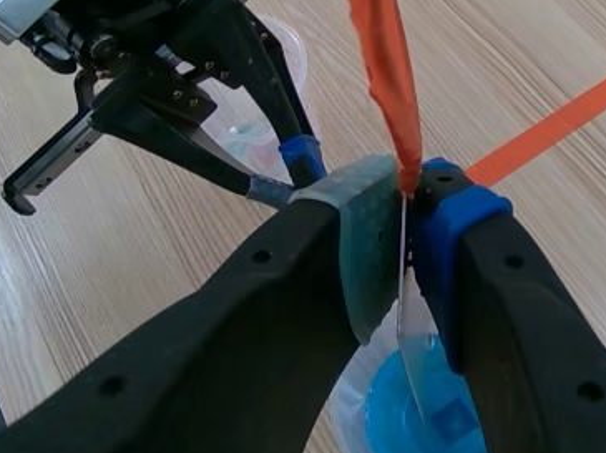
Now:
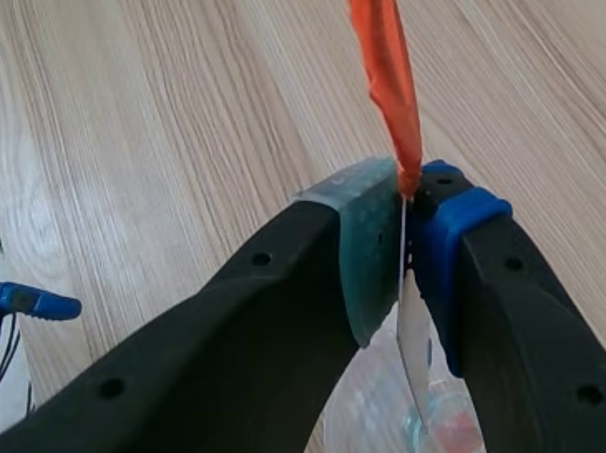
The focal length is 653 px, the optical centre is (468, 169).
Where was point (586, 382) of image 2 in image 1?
on the gripper
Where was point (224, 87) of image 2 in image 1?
out of view
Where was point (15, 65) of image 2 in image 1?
out of view
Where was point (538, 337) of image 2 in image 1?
on the gripper
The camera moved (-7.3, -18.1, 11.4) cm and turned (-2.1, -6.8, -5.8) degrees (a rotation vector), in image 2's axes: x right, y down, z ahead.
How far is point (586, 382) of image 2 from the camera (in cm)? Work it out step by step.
Same point in image 1: it moves with the camera, so can't triangulate
Estimated depth ≈ 6.8 cm
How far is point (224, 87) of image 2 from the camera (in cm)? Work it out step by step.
Same point in image 1: out of view, so can't triangulate
Estimated depth ≈ 46.5 cm
